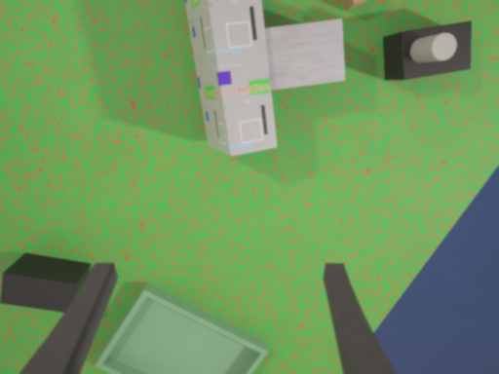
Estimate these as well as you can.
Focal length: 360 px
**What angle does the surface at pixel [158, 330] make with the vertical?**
90 degrees.

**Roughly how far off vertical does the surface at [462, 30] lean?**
90 degrees.

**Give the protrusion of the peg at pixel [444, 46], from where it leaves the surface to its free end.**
3.6cm.

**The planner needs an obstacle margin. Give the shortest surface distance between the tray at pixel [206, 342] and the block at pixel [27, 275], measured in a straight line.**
5.5cm.

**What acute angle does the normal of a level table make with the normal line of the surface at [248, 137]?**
15 degrees.

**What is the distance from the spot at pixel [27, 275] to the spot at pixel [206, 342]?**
22.1cm.

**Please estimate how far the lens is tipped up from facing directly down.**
17 degrees.

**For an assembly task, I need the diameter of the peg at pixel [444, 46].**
2.2cm.

